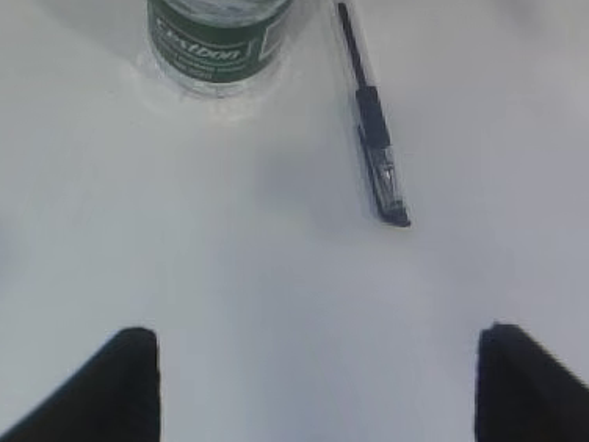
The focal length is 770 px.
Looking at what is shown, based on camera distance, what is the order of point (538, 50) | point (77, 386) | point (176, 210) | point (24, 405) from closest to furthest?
point (77, 386), point (24, 405), point (176, 210), point (538, 50)

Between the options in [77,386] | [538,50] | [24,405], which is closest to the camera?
[77,386]

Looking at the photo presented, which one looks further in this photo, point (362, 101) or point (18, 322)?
point (362, 101)

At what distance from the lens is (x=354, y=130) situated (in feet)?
1.175

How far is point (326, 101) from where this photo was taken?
0.360 metres

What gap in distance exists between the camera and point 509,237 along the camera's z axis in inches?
14.05

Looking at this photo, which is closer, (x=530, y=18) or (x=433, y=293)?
(x=433, y=293)

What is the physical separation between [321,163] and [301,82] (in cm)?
4.1

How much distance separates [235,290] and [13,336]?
9.1 centimetres

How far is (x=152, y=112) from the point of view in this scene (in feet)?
1.138

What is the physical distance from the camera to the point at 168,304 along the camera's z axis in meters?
0.329

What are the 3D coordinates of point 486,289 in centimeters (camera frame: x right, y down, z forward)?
(8.7, 3.1, 35.0)

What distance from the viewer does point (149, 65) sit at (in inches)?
13.84

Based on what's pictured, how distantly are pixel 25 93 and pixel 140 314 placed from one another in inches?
4.35

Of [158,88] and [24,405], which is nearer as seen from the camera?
[24,405]

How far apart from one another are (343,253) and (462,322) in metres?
0.061

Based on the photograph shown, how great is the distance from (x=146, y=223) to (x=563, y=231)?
0.192m

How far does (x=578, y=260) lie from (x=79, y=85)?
242 mm

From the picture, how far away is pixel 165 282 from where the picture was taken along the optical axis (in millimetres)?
331

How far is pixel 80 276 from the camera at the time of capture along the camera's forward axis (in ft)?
1.072

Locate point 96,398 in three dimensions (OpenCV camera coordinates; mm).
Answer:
(-24, 21, 95)

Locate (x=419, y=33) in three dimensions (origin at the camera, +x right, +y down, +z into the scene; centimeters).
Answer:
(6.1, -9.2, 37.5)

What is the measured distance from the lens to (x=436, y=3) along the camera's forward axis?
0.379 meters
